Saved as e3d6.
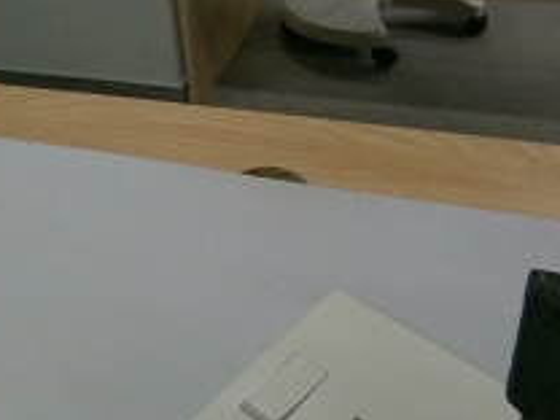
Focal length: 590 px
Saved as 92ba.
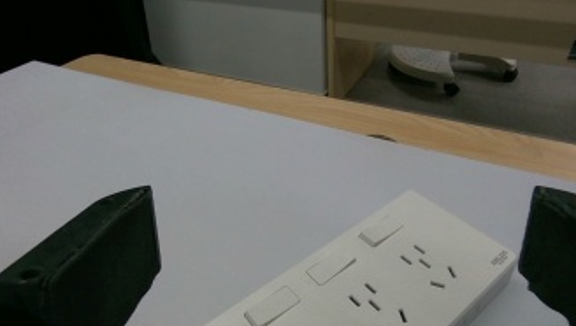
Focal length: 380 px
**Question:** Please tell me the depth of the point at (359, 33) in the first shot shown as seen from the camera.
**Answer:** 67.8 inches.

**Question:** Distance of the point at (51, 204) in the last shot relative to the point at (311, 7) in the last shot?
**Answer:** 50.9 inches.

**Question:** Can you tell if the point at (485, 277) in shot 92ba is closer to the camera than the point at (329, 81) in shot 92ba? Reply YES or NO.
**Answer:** YES.

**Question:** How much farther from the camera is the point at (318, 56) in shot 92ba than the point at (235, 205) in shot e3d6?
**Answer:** 48.0 inches.

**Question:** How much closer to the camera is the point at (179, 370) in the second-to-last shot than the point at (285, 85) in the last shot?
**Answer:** 56.3 inches.

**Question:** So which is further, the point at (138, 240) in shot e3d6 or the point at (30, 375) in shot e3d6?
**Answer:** The point at (138, 240) in shot e3d6.

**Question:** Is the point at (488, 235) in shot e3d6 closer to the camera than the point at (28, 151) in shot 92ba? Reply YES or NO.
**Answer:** YES.

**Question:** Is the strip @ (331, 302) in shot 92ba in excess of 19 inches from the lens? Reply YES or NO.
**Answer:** NO.

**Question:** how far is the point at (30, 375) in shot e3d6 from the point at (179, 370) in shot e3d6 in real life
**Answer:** 2.4 inches.

